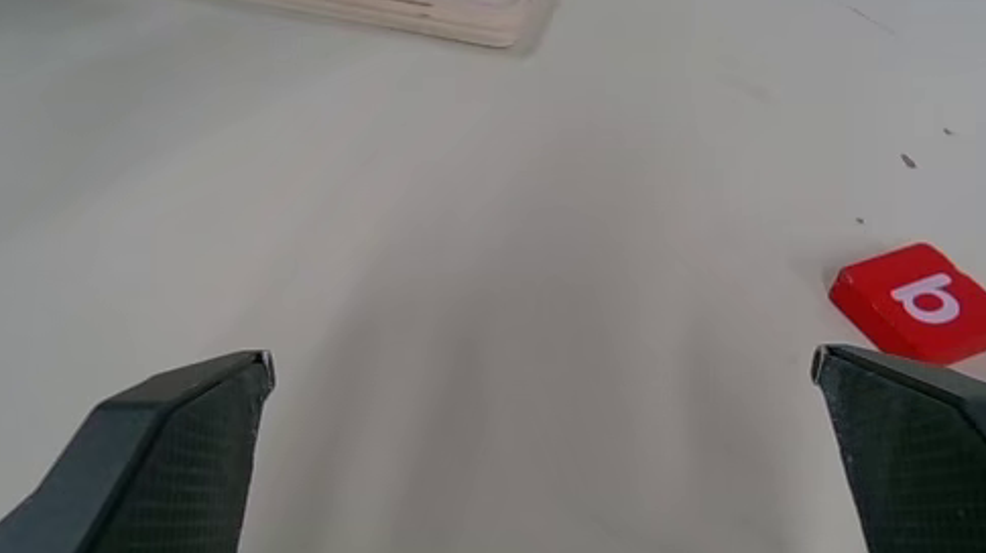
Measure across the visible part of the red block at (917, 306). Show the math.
Actual size: about 3.4 cm
Edges: (865, 261), (974, 355)
Size in pixels = sqrt((974 - 865)^2 + (355 - 261)^2) = 144 px
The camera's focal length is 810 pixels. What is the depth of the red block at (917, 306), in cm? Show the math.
Depth = focal length * actual size / size in pixels = 810 * 3.4 / 144 = 19.1 cm
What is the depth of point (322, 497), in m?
0.156
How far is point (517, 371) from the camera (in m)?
0.184
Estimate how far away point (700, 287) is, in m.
0.206
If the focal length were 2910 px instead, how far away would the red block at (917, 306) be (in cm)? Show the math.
Depth = focal length * actual size / size in pixels = 2910 * 3.4 / 144 = 68.7 cm
